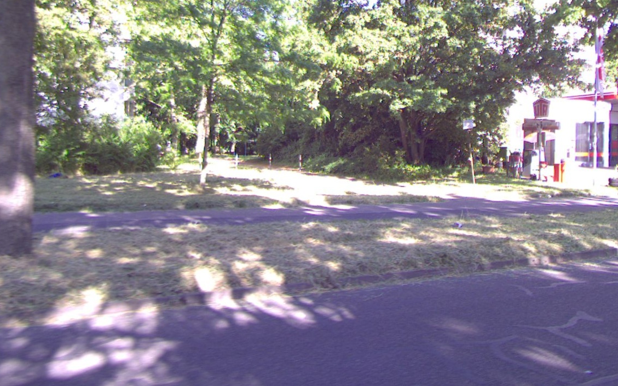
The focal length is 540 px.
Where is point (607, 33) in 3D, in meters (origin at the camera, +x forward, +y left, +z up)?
(17.36, -10.11, 5.14)

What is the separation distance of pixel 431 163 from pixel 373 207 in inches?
646

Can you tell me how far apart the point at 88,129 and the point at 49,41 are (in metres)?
3.64

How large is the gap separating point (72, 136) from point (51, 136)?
2.54 feet

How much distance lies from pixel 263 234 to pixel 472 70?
1501 centimetres

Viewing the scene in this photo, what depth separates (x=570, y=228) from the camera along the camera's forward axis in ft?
32.2

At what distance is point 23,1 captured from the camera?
248 inches

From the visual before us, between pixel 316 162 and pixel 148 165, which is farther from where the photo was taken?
pixel 316 162

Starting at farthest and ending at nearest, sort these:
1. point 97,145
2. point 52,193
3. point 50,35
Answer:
point 97,145, point 50,35, point 52,193

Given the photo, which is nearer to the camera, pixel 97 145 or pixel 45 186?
pixel 45 186

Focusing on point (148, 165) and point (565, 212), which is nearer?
point (565, 212)

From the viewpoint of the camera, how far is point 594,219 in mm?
10853

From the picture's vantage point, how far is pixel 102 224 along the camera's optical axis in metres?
9.95

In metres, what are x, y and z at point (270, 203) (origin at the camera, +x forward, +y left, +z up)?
(13.45, 0.93, -0.25)

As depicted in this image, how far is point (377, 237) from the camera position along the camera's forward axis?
854 cm

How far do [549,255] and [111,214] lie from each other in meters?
8.25

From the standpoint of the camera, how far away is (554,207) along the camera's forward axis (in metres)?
13.5

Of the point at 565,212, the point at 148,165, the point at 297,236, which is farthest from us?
the point at 148,165

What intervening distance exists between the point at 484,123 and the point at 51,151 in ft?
59.6

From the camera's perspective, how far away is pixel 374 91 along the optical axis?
73.3ft

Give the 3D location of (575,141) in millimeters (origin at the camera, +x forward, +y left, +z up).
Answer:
(38869, -19769, 3654)

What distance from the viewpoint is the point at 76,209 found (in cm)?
1176

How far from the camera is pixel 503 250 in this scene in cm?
809
